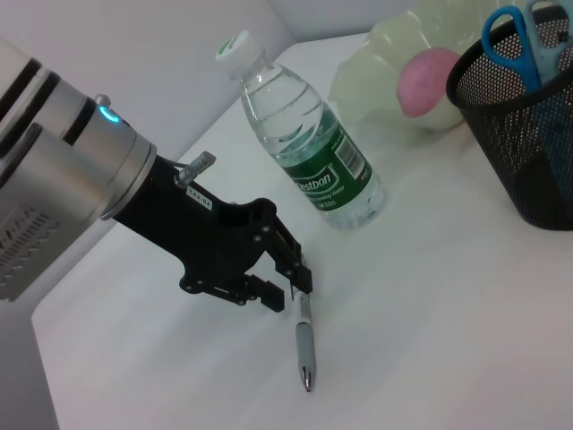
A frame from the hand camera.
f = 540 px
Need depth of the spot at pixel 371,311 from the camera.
~38.0 centimeters
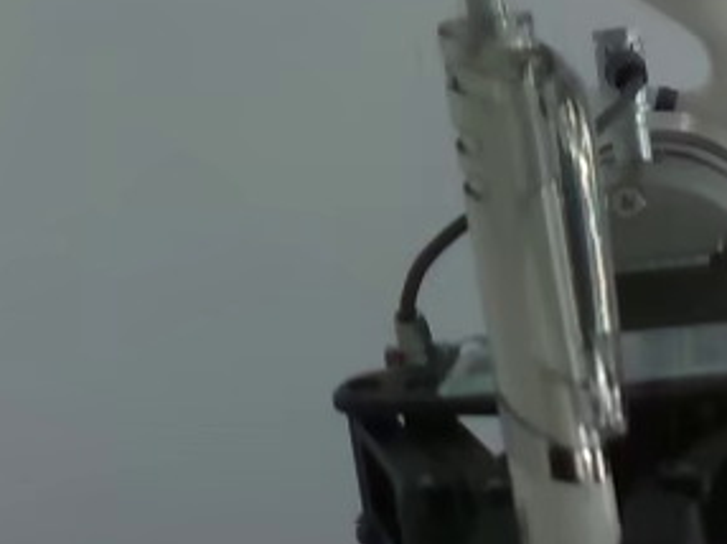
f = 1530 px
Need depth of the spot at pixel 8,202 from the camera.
~80.8 centimeters
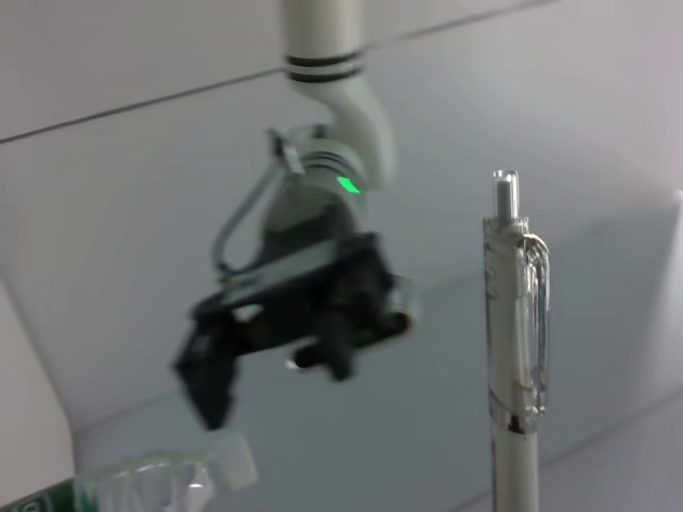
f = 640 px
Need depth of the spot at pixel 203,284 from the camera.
~86.3 centimeters
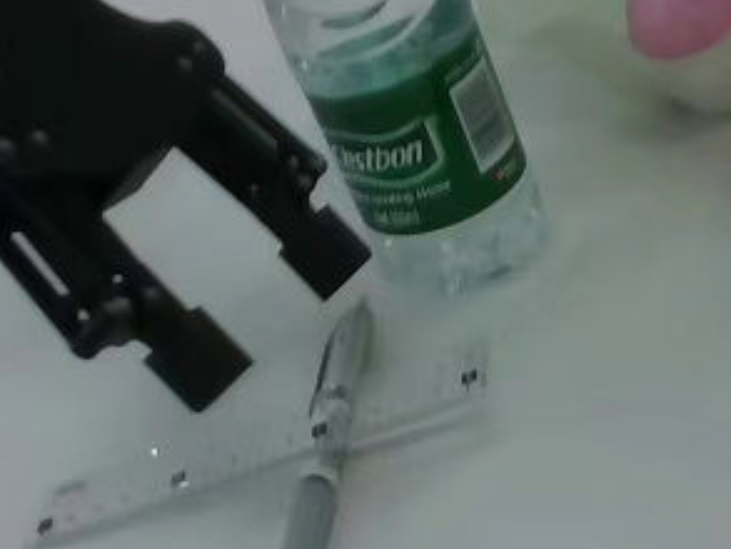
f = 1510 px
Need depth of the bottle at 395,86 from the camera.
~45.4 centimeters
